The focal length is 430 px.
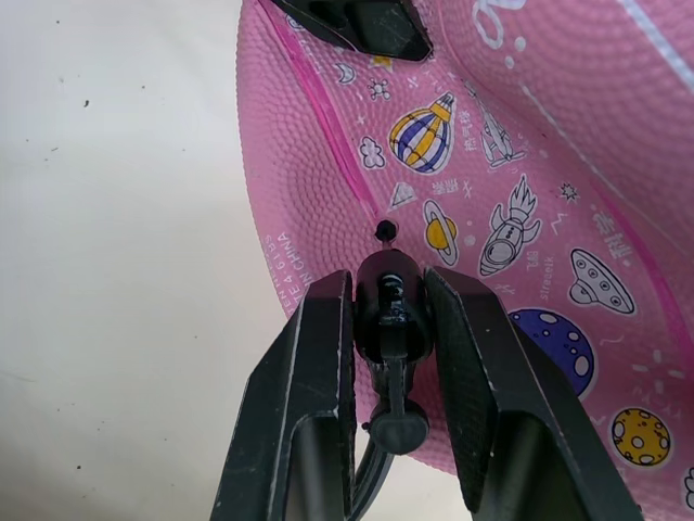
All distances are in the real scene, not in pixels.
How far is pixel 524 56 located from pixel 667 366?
0.071 m

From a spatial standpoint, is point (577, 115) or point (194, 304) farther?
point (194, 304)

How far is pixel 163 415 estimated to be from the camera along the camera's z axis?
14.8cm

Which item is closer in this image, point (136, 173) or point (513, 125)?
point (513, 125)

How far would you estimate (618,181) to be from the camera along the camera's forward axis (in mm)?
81

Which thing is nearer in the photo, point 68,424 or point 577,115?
point 577,115

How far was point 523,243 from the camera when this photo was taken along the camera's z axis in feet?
0.348

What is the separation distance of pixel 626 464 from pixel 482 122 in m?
0.083

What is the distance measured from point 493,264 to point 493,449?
0.057 meters

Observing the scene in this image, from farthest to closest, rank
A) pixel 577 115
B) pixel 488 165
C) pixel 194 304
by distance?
pixel 194 304
pixel 488 165
pixel 577 115

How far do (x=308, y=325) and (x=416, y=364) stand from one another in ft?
0.095

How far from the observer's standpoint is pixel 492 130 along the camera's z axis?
10.8 cm

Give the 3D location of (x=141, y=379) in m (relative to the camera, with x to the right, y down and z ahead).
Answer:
(-0.073, 0.043, 0.149)

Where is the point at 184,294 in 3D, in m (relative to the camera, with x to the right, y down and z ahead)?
(-0.060, 0.014, 0.157)

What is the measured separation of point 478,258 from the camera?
0.111 metres

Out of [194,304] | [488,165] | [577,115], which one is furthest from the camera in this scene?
[194,304]

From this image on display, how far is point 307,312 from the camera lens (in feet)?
0.252

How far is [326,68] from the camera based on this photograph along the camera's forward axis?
0.390 feet

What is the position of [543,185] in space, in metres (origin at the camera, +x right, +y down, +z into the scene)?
(0.048, -0.017, 0.103)

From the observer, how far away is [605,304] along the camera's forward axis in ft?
0.315

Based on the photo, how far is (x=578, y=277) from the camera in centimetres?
10.0

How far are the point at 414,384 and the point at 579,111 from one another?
0.065 meters
